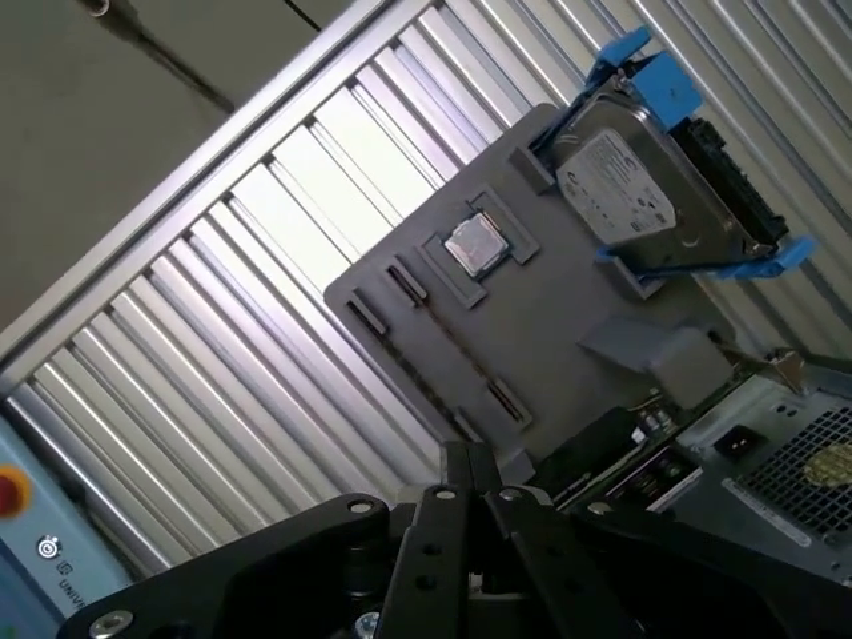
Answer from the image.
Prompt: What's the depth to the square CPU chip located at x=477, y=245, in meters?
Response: approximately 0.348 meters

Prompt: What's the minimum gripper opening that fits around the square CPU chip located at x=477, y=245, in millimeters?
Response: approximately 33 millimeters

